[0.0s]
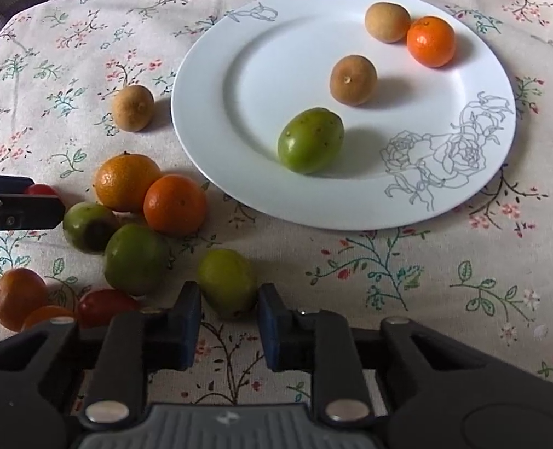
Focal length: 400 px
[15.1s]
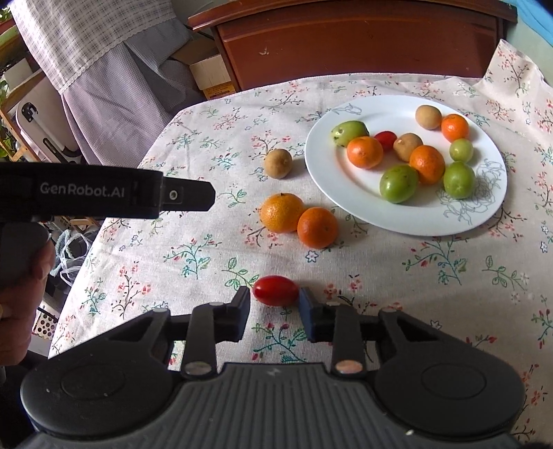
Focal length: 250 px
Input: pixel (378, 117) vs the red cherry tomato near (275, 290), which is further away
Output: Pixel (378, 117)
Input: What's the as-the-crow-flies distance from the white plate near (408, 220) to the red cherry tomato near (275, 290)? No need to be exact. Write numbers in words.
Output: Eleven centimetres
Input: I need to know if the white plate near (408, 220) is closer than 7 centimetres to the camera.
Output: No
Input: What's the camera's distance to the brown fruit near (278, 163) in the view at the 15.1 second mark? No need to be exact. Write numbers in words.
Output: Twenty-three centimetres
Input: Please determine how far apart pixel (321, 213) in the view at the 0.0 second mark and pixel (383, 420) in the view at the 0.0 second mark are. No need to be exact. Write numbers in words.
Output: Thirteen centimetres
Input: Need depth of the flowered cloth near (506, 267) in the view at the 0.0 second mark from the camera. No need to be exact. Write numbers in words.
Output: Seventeen centimetres
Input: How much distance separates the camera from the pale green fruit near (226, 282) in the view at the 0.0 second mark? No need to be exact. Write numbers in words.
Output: Fifteen centimetres
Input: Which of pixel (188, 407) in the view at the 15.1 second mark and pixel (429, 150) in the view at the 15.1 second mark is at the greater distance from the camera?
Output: Pixel (429, 150) in the view at the 15.1 second mark
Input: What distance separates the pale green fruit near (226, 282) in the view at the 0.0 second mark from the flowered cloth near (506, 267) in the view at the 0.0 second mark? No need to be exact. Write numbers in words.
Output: Thirteen centimetres
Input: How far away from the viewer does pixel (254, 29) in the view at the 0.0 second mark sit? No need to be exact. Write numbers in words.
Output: Twenty-six centimetres
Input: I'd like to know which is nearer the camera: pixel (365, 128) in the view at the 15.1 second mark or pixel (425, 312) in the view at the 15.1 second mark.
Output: Pixel (425, 312) in the view at the 15.1 second mark
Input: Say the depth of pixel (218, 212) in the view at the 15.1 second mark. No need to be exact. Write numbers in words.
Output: Twenty-four centimetres
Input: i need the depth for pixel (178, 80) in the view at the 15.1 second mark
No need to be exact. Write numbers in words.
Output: Forty-eight centimetres
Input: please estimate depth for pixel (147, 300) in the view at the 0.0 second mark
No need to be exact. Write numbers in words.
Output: Eighteen centimetres
